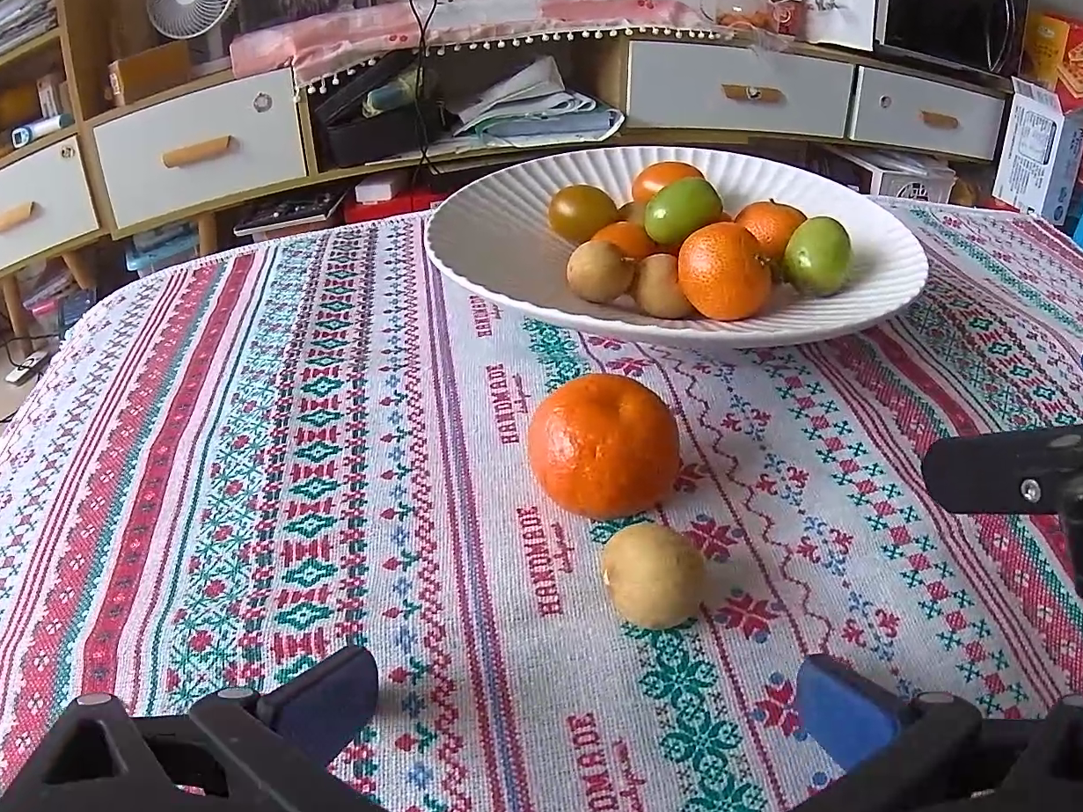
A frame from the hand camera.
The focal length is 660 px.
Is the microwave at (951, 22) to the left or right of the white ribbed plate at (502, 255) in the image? right
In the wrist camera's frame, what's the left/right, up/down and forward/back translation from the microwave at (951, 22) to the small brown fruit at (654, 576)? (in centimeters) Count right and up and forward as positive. (-72.7, -99.9, -75.3)
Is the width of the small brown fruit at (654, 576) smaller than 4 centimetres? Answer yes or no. Yes
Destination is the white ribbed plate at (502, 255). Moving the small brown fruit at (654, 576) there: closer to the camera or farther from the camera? farther
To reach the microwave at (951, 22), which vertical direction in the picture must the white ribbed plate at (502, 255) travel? up
